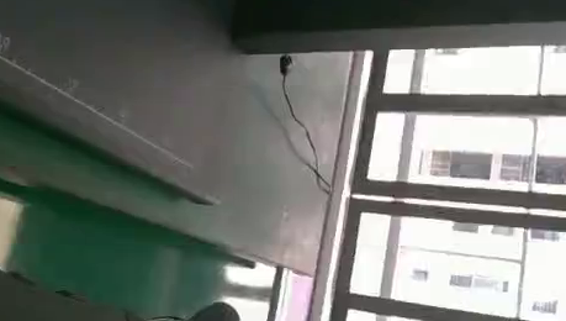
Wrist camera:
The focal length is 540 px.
| the surface at [28, 4] depth value | 31.0 centimetres |
| camera range to the surface at [28, 37] | 31.1 centimetres |
| more distant: the surface at [296, 24] or the surface at [37, 101] | The surface at [296, 24] |
| 3D distance between the surface at [296, 24] and the surface at [57, 59] | 22.4 centimetres |
